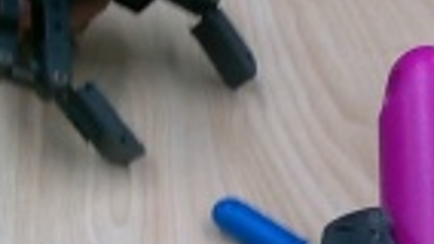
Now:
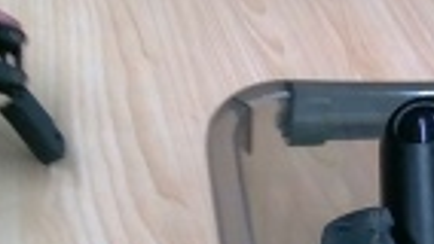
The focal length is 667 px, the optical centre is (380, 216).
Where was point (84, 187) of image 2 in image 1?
[270, 109]
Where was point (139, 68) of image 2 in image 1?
[305, 8]
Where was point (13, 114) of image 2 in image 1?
[205, 34]
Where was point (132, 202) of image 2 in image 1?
[318, 124]
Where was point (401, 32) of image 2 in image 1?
out of view
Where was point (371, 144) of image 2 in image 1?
out of view
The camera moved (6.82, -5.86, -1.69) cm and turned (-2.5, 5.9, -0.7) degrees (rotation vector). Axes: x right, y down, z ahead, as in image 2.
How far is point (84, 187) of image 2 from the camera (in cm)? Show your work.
In image 1: (270, 109)
Lens distortion: small
With the camera's turn undone = (270, 109) rotated by (2.5, -5.9, 0.7) degrees = (198, 74)
Parallax in x = 198 − 84 = 114 px
Pixels from centre = 198 − 380 = -182 px
Depth = (focal length × move right − pixels from centre × move ahead) / parallax = (667 × 6.82 − (-182) × (-1.69)) / 114 = (4548.94 − 307.58) / 114 = 4241.36 / 114 = 37.2 cm
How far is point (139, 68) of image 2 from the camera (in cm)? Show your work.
In image 1: (305, 8)
Lens distortion: small
With the camera's turn undone = (305, 8) rotated by (2.5, -5.9, 0.7) degrees = (236, -30)
Parallax in y = -30 − 68 = -98 px
Pixels from centre = -30 − 216 = -246 px
Depth = (focal length × move down − pixels from centre × move ahead) / parallax = (667 × (-5.86) − (-246) × (-1.69)) / (-98) = (-3908.62 − 415.74) / (-98) = -4324.36 / (-98) = 44.1 cm
